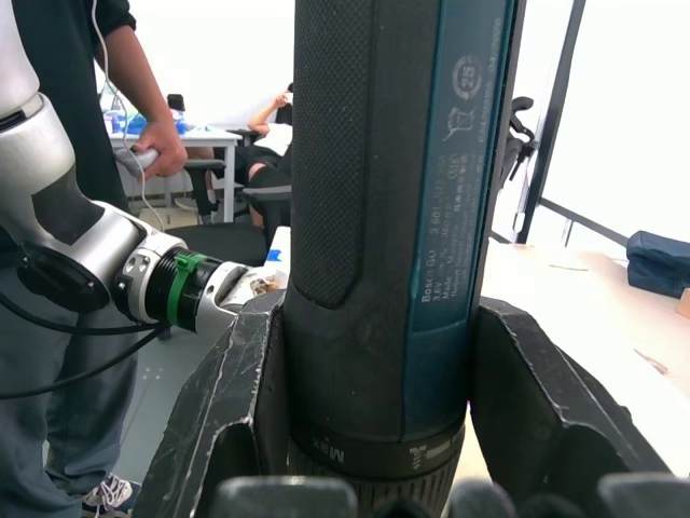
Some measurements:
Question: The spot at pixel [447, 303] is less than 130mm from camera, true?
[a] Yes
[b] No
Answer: a

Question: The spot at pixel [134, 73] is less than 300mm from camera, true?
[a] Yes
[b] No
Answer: b

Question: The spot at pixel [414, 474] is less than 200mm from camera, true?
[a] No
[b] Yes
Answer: b

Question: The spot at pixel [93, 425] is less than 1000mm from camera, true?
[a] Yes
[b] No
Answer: a

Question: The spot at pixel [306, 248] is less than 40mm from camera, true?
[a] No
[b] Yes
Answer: a

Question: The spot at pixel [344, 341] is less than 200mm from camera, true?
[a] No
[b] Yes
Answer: b

